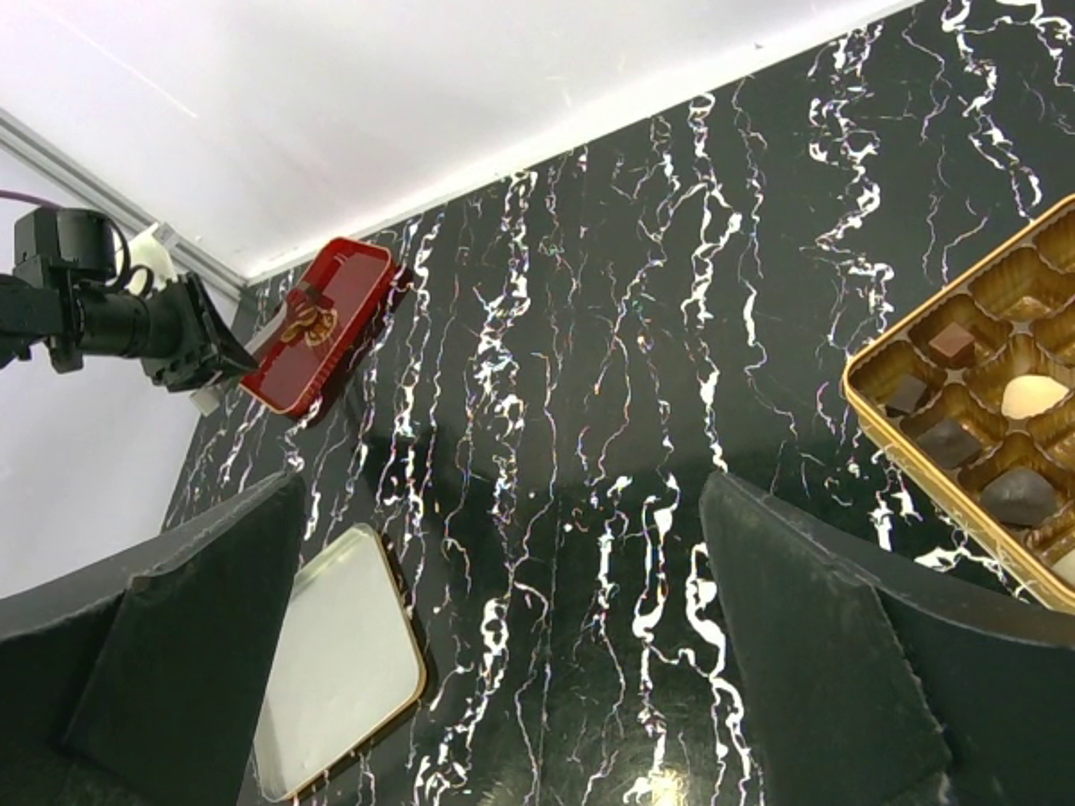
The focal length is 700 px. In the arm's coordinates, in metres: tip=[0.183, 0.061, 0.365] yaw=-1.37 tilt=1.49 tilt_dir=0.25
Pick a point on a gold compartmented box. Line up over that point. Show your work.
Gold compartmented box: at (1013, 301)
Going straight down, the gripper lands at: (849, 729)
Gap right in the image: about 0.160 m
Gap up in the image: about 0.218 m
Image right, in the arm's axes = (cos(yaw), sin(yaw)) = (cos(-1.37), sin(-1.37)) = (0.199, -0.980)
Image up, in the arm's axes = (-sin(yaw), cos(yaw)) = (0.980, 0.199)
Move = gap right * image right + gap up * image up = 0.160 * (0.199, -0.980) + 0.218 * (0.980, 0.199) = (0.245, -0.113) m
New position = tip + move = (0.183, 0.061) + (0.245, -0.113) = (0.428, -0.052) m
Distance to move = sqrt(0.245^2 + (-0.113)^2) = 0.270 m
Lined up to begin with (within 0.02 m)? 0.270 >= 0.02, so no
